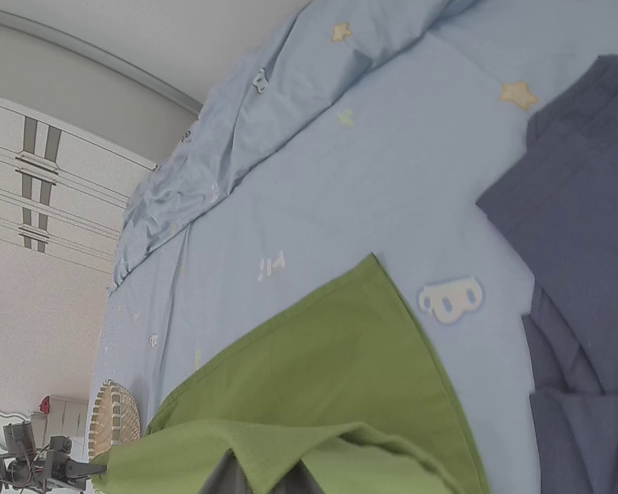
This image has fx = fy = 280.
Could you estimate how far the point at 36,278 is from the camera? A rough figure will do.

175 cm

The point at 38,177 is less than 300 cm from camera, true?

yes

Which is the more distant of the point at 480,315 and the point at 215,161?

the point at 215,161

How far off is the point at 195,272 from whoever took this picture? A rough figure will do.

52 cm

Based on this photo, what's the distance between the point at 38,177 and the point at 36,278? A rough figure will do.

139 cm

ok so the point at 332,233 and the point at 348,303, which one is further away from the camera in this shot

the point at 332,233

